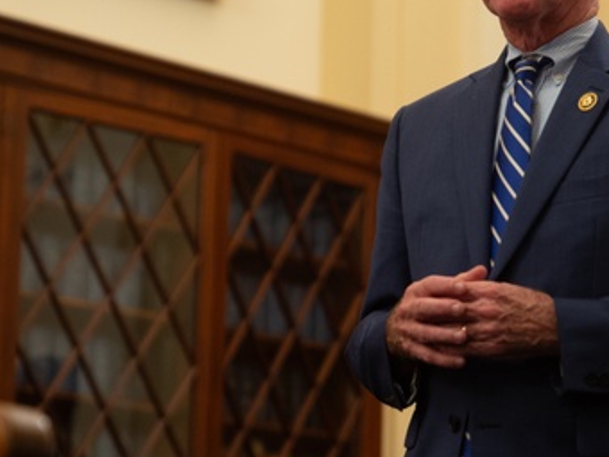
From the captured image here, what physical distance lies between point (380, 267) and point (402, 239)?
0.15 feet

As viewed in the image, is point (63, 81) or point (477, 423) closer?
point (477, 423)

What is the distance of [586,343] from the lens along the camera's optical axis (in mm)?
2129

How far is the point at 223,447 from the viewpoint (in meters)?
7.22

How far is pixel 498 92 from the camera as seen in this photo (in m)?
2.43

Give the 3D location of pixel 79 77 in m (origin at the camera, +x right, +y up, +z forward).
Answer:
(-0.80, 0.53, 7.01)

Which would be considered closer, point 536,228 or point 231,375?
point 536,228

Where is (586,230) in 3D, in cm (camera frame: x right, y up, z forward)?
(32, 0, 225)

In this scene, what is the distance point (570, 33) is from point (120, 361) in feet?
15.5

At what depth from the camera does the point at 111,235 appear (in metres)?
7.02

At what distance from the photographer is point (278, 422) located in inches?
293

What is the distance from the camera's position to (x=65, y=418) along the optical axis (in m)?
6.78

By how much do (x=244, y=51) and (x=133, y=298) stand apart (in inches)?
56.3

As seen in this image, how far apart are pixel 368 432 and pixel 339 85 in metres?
1.54

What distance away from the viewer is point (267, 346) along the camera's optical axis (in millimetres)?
7465

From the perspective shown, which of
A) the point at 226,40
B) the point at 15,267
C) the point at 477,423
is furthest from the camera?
the point at 226,40

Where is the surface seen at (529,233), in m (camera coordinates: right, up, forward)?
(0.26, -0.01, 2.27)

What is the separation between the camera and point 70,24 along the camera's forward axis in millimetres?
7432

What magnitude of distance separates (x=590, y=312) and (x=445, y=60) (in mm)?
6290

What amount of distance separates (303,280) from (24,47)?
149 cm

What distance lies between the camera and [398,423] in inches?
311

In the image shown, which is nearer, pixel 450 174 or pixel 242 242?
pixel 450 174

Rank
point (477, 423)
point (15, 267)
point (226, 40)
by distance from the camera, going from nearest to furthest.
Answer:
point (477, 423), point (15, 267), point (226, 40)
